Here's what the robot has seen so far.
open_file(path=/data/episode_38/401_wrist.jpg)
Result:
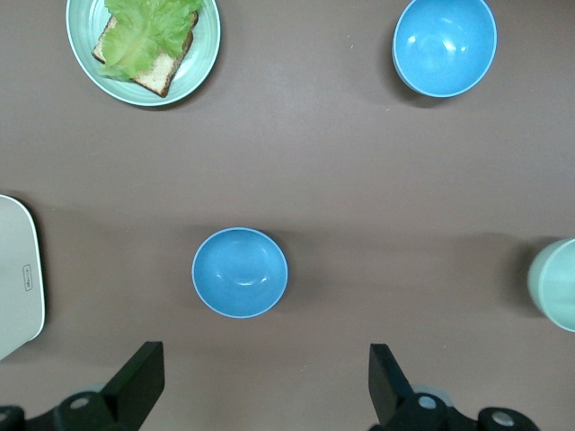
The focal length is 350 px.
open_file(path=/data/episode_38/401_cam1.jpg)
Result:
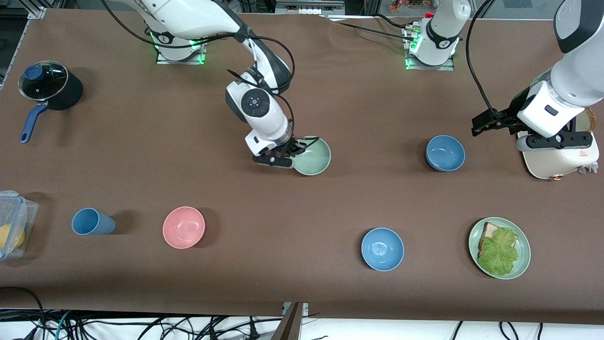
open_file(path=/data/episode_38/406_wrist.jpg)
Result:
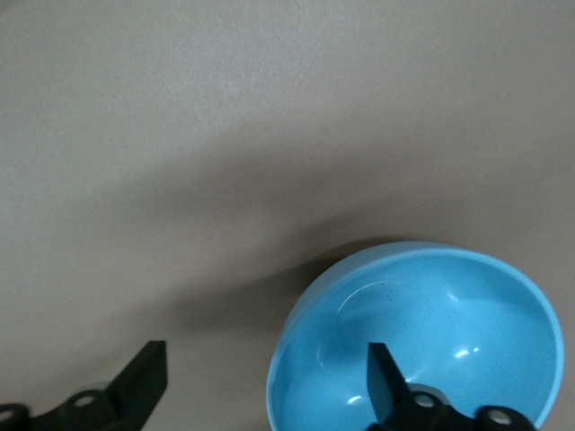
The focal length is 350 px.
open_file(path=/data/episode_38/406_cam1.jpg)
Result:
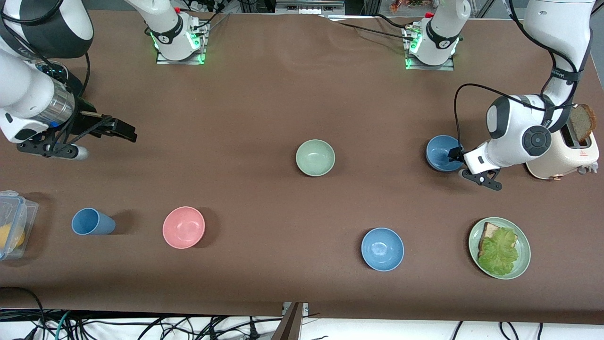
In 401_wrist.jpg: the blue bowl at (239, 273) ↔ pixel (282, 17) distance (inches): 14.7
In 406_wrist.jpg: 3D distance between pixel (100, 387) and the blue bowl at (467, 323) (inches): 8.1
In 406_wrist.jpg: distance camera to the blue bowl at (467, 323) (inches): 7.4
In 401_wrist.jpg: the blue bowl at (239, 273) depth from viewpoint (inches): 21.0
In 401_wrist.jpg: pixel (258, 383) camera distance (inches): 22.9
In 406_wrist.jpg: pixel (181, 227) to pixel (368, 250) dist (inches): 3.9
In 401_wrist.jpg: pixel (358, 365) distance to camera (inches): 22.9
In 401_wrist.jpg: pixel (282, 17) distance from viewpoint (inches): 18.8
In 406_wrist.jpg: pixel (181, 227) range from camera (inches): 7.1
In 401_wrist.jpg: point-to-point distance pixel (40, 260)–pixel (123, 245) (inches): 5.1
